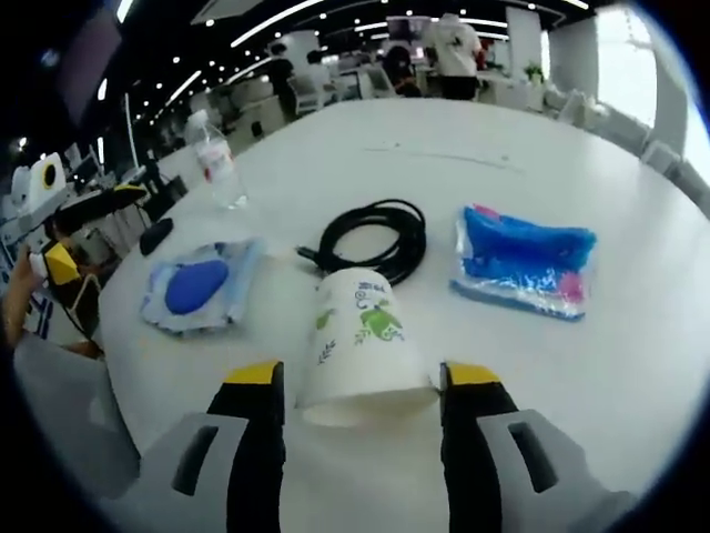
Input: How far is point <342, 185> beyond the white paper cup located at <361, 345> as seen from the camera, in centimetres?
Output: 22.5 centimeters
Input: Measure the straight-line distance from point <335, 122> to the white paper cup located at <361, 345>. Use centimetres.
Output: 68.7 centimeters
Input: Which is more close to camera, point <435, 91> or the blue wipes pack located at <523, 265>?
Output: the blue wipes pack located at <523, 265>
